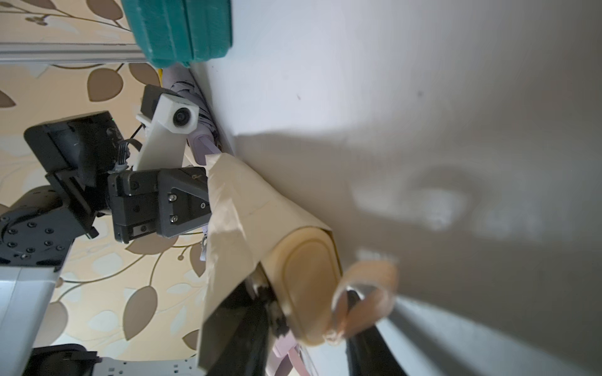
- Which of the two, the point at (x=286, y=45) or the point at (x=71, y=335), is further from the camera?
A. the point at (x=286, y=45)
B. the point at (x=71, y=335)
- B. the point at (x=71, y=335)
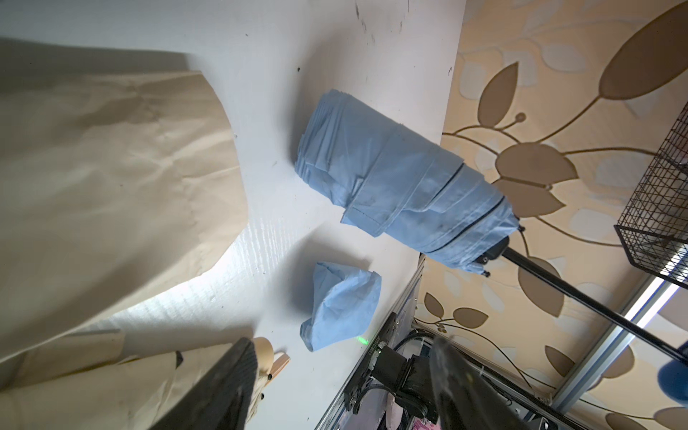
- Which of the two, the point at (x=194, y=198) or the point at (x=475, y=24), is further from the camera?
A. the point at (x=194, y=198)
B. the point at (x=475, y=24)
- B. the point at (x=475, y=24)
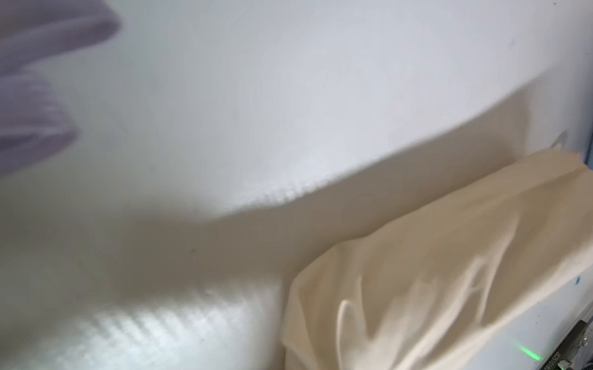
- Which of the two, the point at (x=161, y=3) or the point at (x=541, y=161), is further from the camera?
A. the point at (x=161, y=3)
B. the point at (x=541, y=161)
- B. the point at (x=541, y=161)
